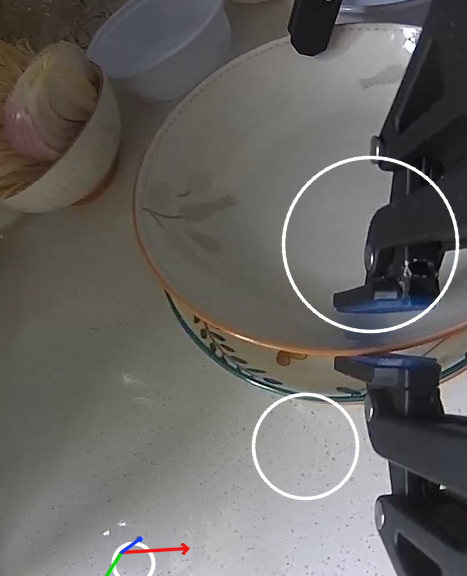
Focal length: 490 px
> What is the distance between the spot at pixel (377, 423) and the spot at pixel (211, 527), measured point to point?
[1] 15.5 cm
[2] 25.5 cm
1
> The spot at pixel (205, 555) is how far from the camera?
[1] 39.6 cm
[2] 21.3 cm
2
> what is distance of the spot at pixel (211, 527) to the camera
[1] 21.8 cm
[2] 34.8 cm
1
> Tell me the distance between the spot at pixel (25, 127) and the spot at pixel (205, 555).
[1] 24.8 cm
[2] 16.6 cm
1
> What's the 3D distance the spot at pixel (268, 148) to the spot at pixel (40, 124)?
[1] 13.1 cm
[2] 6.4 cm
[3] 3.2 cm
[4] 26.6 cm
1
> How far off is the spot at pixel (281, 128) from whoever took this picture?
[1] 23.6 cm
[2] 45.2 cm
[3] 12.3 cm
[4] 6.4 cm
1
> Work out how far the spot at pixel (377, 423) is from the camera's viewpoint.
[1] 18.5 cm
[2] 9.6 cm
2
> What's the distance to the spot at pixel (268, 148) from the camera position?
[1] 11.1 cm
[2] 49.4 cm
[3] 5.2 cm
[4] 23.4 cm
4
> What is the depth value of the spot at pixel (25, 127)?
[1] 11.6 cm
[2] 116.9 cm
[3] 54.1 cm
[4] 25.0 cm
4
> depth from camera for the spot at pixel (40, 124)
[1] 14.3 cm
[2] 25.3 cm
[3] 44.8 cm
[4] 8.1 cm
2
